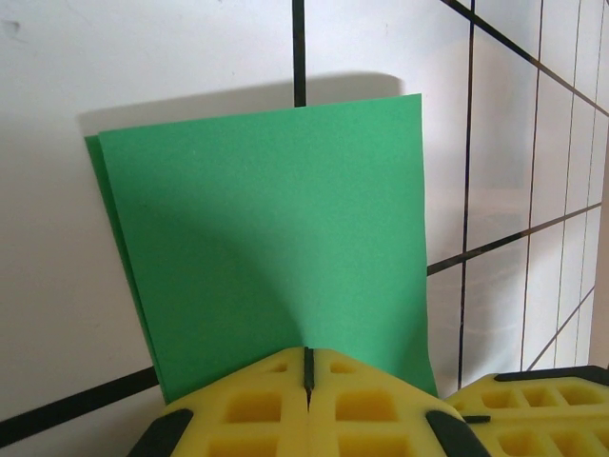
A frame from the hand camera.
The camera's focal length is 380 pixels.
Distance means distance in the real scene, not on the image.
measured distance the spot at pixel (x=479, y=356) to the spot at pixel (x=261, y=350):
0.132 m
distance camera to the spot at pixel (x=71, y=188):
0.053 m
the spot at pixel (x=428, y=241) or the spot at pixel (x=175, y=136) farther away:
the spot at pixel (x=428, y=241)
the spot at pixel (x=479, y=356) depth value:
0.171 m
